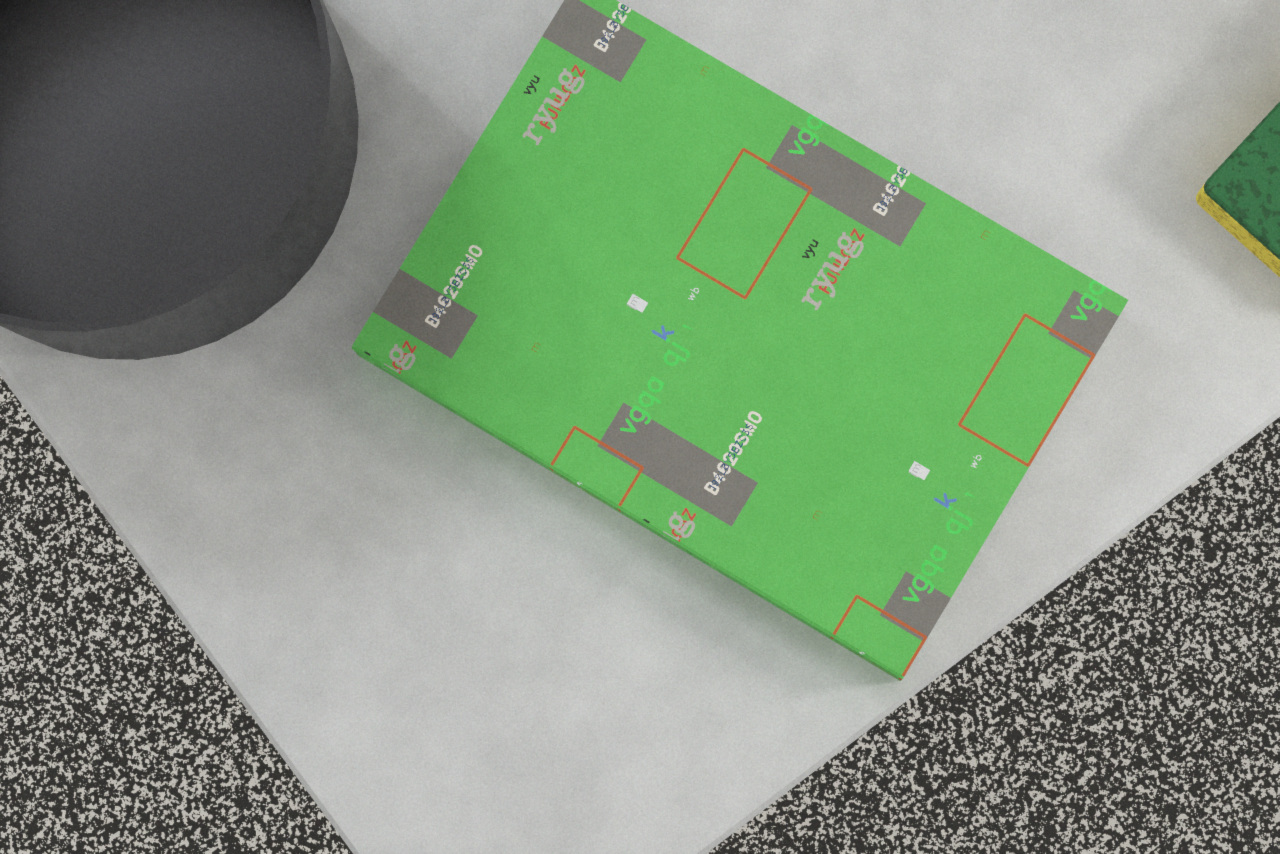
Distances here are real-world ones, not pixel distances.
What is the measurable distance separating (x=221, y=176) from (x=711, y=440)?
201mm

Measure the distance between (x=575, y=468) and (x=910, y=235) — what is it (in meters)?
0.14

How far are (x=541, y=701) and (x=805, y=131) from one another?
0.719 ft

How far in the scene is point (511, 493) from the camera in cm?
118.1

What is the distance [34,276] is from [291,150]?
0.10 meters

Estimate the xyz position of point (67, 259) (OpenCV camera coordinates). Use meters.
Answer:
(-0.204, -0.060, 1.192)

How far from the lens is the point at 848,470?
1153 mm

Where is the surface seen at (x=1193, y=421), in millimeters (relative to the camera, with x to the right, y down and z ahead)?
(194, -2, 1174)

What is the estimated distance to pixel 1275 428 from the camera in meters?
1.91

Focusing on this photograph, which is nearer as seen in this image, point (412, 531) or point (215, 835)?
point (412, 531)

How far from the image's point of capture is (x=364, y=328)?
116.5 cm

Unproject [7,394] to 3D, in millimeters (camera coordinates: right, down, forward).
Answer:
(-366, -19, 1943)

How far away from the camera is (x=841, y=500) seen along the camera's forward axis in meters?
1.15

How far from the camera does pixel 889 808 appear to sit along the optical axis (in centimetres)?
189.8

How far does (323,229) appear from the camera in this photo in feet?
3.85

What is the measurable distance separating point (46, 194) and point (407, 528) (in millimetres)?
176

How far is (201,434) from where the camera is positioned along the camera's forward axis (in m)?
1.19

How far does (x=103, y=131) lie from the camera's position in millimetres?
1196

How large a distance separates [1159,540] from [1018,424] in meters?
0.78
